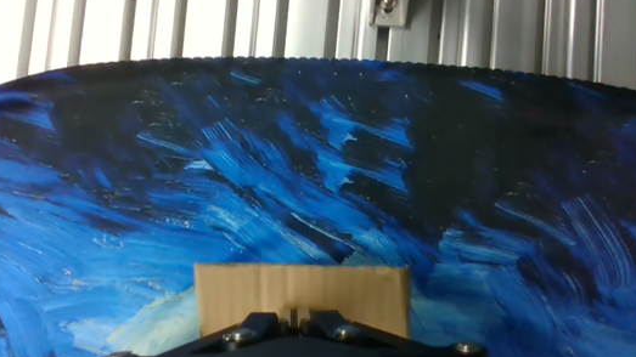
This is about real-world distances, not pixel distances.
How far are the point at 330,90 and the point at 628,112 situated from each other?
21.2 centimetres

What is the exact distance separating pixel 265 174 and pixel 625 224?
0.261 meters

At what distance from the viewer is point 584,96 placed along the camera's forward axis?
0.394 meters

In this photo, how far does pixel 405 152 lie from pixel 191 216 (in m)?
0.164

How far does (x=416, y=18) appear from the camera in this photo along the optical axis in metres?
0.414

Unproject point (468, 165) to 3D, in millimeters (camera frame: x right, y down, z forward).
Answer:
(110, -9, 403)

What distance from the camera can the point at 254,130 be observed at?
0.406 metres

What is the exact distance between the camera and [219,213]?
1.322ft

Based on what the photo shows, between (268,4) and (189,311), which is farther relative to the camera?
(268,4)

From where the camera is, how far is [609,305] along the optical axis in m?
0.398

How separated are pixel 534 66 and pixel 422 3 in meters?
0.095

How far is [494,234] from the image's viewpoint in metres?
0.400

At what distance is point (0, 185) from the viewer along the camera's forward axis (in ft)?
1.329

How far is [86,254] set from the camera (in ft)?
1.318

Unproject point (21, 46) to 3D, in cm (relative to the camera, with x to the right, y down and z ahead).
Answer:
(-22.7, -10.1, 41.5)

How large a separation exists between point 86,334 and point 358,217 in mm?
214

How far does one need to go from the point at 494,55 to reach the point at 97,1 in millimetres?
303

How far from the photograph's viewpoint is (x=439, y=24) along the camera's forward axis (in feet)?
1.358

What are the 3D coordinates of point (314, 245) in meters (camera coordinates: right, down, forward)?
(-0.003, 0.048, 0.394)
